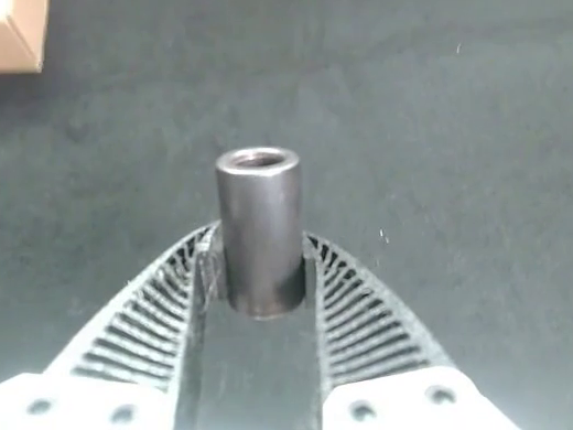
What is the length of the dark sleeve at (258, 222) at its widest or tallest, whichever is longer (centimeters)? 4.0cm
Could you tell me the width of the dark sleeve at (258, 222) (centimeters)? 1.9cm
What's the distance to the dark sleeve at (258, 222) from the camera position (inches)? 4.4in
